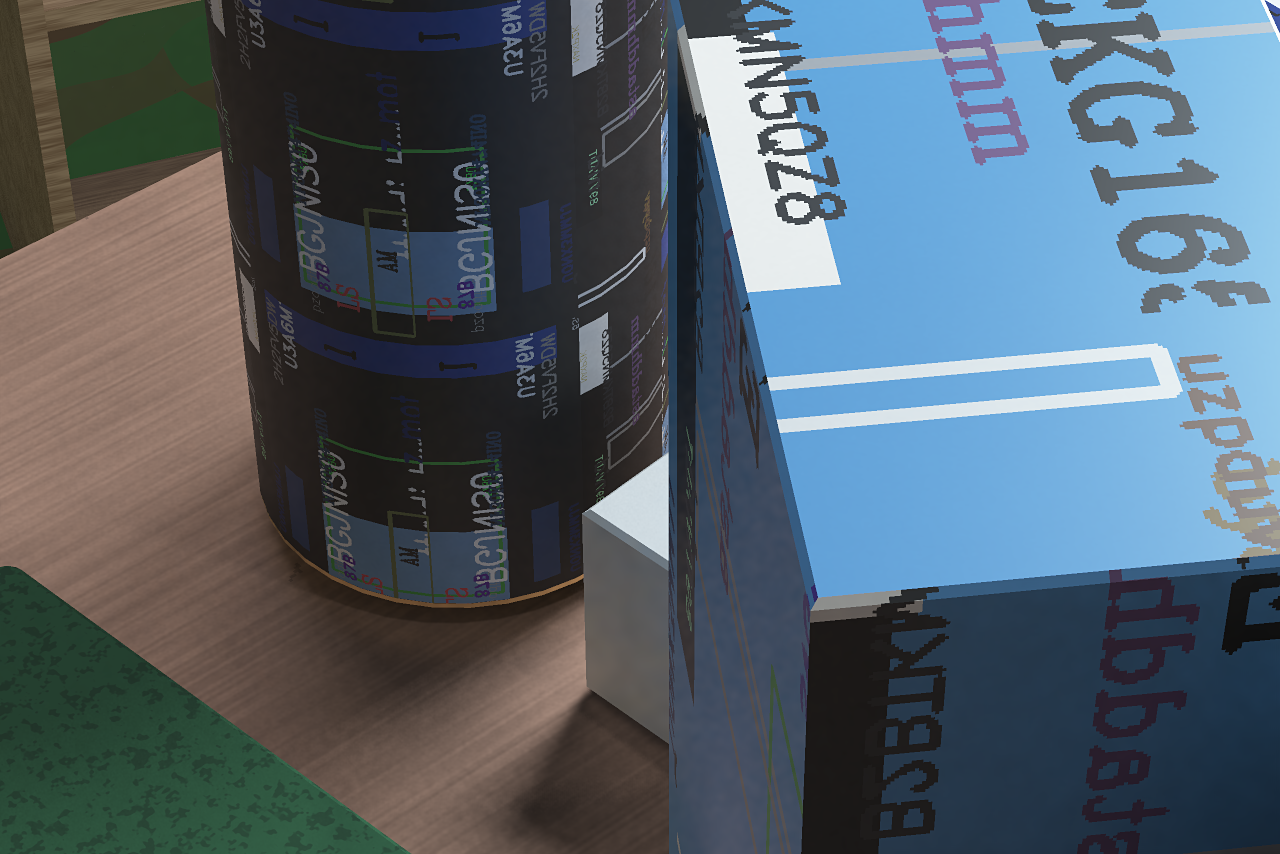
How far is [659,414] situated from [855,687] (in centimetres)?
21.5

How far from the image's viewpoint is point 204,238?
58.8 centimetres

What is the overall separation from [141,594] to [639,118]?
0.12 m

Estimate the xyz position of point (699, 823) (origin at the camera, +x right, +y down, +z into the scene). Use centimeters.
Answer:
(0.7, 5.0, 41.8)

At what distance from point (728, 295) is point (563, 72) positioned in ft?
0.40

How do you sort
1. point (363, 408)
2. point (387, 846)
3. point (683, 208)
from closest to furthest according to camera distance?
point (683, 208), point (387, 846), point (363, 408)

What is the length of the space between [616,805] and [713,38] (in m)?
0.16

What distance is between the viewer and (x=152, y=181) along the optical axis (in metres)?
2.01

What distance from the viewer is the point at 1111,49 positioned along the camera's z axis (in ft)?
1.18

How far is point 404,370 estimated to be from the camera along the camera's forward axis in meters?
0.48

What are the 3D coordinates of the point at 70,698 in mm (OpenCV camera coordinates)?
(-80, 38, 469)

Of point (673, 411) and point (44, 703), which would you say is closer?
point (673, 411)

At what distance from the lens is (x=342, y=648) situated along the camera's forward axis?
0.51 m

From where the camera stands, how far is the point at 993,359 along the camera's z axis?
1.054ft

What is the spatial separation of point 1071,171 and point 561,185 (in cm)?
13.5

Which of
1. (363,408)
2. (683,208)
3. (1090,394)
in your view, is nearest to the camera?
(1090,394)

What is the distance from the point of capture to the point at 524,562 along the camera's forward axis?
510mm

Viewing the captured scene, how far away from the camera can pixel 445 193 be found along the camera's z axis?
0.46 meters

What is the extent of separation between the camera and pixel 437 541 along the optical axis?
0.51 meters

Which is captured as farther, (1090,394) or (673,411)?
(673,411)

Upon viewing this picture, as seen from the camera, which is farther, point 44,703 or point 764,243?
point 44,703

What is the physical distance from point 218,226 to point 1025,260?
0.28 m

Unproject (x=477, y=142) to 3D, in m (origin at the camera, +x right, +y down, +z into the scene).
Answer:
(-0.022, -0.039, 0.455)
